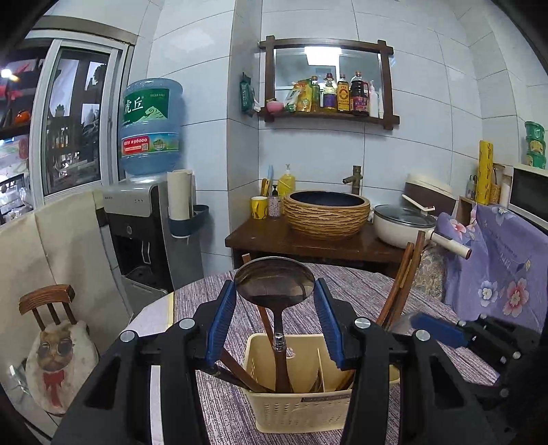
Distance of the point at (114, 139) from the lens?
=> I'd estimate 27.1 inches.
Distance of the point at (176, 201) from the lens?
=> I'd estimate 25.5 inches.
Distance of the point at (192, 123) from the lens?
=> I'd estimate 29.9 inches.
Distance of the point at (149, 270) from the lens?
=> I'd estimate 32.4 inches.
Distance of the point at (278, 166) from the lens?
=> I'd estimate 44.9 inches.
Distance of the point at (133, 158) from the lens?
=> I'd estimate 24.0 inches.
What is the distance between the camera and the point at (213, 196)?
=> Roughly 33.5 inches.
